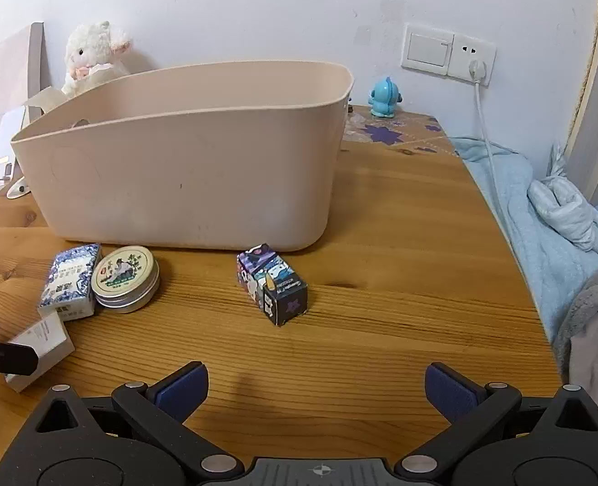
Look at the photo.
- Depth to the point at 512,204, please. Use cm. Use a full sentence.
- In this image, the depth of the point at 512,204 is roughly 45.5 cm.
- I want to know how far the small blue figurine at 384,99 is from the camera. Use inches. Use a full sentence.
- From the viewpoint of this photo, the small blue figurine at 384,99 is 20.8 in away.
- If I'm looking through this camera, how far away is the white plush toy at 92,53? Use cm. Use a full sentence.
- Seen from the camera, the white plush toy at 92,53 lies at a depth of 47.4 cm.
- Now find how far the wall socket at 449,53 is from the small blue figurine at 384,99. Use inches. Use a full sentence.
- distance from the small blue figurine at 384,99 to the wall socket at 449,53 is roughly 6.6 in
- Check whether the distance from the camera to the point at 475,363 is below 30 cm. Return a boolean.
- True
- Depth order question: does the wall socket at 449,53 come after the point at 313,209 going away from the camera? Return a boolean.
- True
